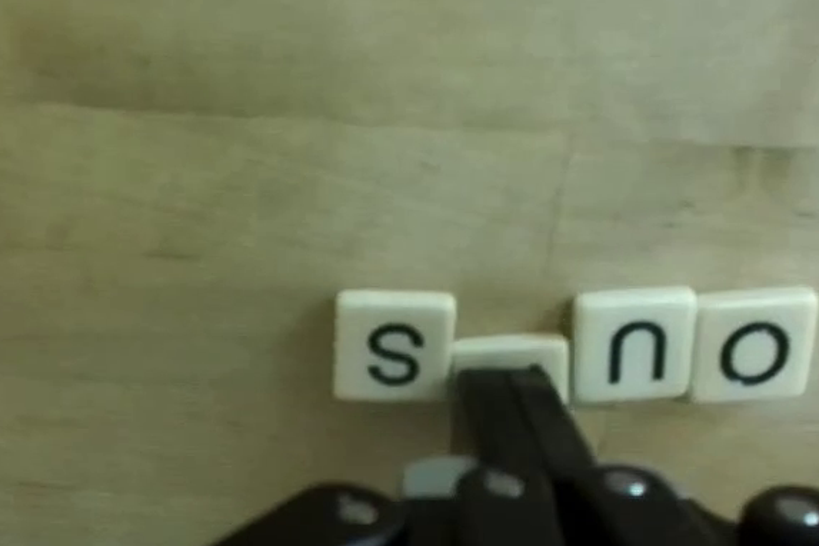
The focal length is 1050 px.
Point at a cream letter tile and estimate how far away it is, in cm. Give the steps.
Position in the image: (525, 349)
Edges: (457, 339), (569, 370)
Apparent span = √((569 − 457)² + (370 − 339)²) = 116 px
Real span ≈ 1.9 cm
Depth = focal length × real span / apparent span = 1050 × 1.9 / 116 = 17.2 cm
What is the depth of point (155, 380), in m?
0.175
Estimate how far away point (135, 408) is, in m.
0.178
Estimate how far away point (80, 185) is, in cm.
15.8
